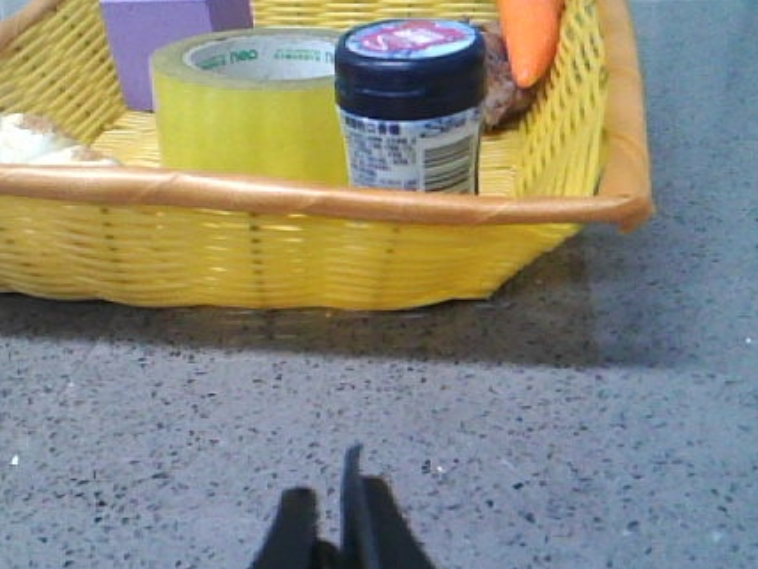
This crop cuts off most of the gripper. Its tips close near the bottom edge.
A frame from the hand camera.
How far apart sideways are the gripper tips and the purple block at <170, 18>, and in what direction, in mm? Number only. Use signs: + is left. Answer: 81
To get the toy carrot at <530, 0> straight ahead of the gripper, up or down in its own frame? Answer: up
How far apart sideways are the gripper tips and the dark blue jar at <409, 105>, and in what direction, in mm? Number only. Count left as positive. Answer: -23
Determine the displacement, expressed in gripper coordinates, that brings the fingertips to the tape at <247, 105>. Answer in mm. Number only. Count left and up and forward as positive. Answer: 32, 29, 237
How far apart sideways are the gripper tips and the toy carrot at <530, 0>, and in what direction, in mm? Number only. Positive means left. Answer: -97
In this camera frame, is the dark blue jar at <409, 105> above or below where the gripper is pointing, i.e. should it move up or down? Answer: up
